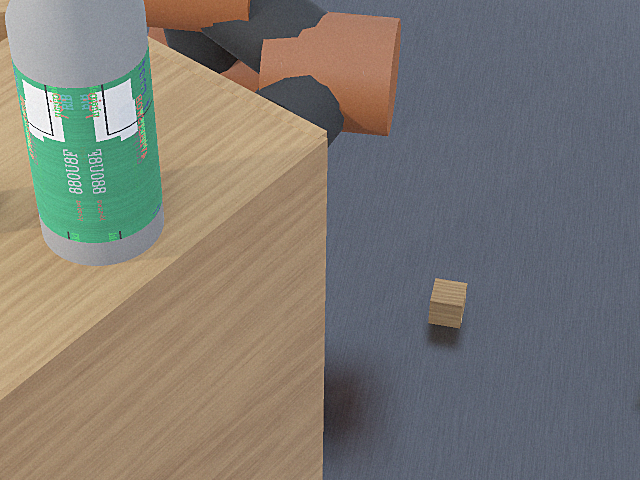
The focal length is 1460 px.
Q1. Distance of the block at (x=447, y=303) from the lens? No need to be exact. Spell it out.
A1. one hundred thirty-four centimetres

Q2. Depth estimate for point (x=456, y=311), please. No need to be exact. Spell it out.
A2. one hundred thirty-four centimetres

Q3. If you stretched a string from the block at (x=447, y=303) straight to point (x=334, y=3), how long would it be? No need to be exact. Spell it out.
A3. fifty-two centimetres

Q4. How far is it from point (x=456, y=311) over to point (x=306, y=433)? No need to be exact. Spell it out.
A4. forty-seven centimetres

